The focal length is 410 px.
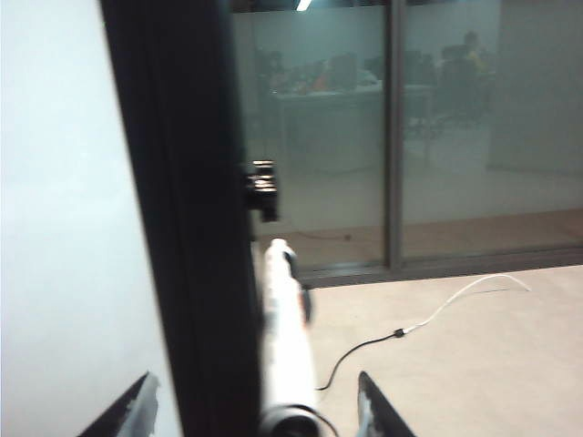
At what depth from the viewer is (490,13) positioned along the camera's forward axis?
5.067ft

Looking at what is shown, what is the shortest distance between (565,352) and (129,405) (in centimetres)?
167.4

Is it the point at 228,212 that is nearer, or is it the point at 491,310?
the point at 228,212

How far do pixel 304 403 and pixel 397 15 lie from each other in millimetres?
1645

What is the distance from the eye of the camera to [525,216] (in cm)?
184.7

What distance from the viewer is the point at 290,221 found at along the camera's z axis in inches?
70.90

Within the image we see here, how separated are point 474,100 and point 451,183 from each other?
342mm

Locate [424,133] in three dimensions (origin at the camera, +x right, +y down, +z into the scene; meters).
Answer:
(0.519, -0.340, 1.681)

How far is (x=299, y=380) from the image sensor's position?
11.9 centimetres

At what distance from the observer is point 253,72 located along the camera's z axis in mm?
1575

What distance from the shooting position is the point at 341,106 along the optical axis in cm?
163.6

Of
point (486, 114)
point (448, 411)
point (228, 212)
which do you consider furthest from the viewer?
point (486, 114)

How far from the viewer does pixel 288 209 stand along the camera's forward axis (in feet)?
5.85

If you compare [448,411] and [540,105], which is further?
[540,105]

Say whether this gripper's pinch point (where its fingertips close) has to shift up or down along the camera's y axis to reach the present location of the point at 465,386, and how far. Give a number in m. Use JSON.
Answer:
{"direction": "down", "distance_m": 0.489}

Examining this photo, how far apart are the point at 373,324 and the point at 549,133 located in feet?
3.53

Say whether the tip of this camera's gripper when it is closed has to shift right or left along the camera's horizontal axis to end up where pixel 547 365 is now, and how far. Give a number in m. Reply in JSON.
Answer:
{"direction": "right", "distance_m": 0.827}

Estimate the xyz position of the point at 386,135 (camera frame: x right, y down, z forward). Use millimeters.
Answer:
(363, -331, 1672)

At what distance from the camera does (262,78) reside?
62.38 inches

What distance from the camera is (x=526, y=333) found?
1.51 metres

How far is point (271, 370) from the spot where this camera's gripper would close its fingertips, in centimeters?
3.0

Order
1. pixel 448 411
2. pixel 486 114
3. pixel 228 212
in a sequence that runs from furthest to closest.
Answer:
pixel 486 114
pixel 448 411
pixel 228 212

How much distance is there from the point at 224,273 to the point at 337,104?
1.58 meters

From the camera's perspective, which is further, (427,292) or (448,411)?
(427,292)

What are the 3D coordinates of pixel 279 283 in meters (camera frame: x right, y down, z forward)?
(-0.007, 0.028, 0.172)

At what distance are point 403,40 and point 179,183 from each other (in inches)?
63.44

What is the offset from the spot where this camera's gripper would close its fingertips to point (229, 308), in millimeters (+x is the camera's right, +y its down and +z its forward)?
(-14, -6, 46)
